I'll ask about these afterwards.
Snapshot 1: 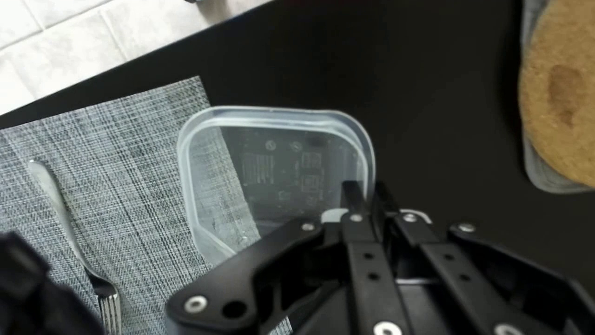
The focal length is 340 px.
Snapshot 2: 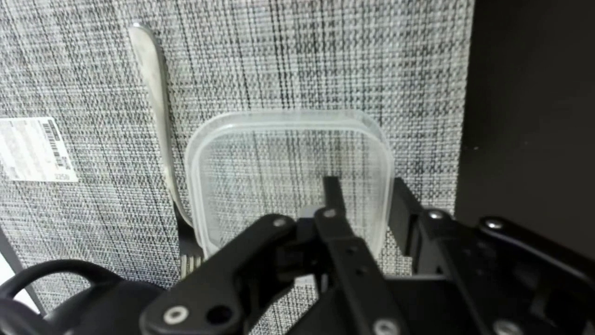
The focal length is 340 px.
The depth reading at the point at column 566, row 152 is 15.0 centimetres.
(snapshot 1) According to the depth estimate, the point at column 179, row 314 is 8.0 centimetres from the camera.
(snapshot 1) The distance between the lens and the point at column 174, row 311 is 8.0 centimetres.
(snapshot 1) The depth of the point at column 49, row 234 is 30.4 centimetres.
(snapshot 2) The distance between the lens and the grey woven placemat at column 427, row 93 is 15.2 centimetres.
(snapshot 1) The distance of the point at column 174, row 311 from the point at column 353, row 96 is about 20.6 centimetres.
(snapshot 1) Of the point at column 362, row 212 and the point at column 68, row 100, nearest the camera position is the point at column 362, row 212.
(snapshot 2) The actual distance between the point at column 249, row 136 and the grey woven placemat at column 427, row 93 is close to 9.2 centimetres.
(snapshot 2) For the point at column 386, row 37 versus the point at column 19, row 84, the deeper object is the point at column 19, row 84.
